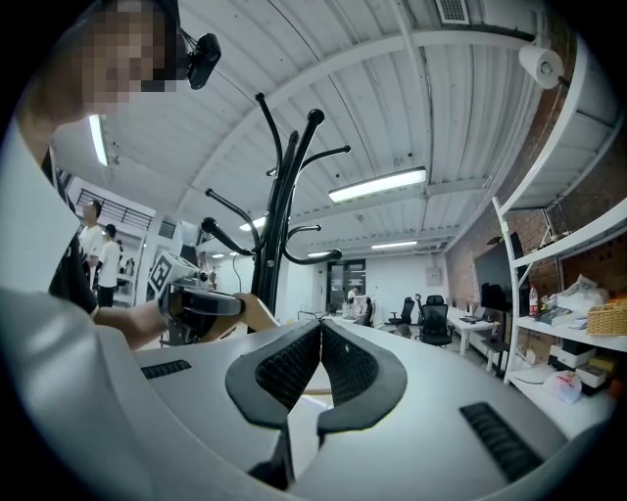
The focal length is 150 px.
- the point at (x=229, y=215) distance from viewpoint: 3.26 metres
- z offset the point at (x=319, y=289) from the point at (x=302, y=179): 2.66 metres
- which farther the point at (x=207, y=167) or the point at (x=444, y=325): the point at (x=444, y=325)
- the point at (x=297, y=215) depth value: 3.31 metres
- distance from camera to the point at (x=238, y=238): 4.22 metres
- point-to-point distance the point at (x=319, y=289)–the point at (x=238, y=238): 3.08 metres
